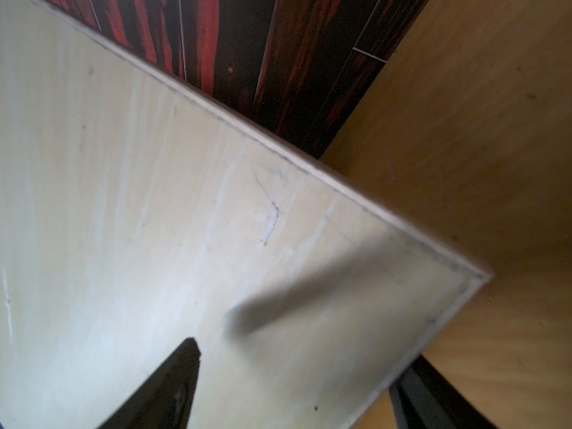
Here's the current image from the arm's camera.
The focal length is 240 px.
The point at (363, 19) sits 29.6 cm from the camera.
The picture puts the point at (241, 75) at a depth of 38.1 cm.
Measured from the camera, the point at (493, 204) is 13.6 cm away.
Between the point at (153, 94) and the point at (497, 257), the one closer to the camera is the point at (153, 94).
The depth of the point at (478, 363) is 12.4 cm.
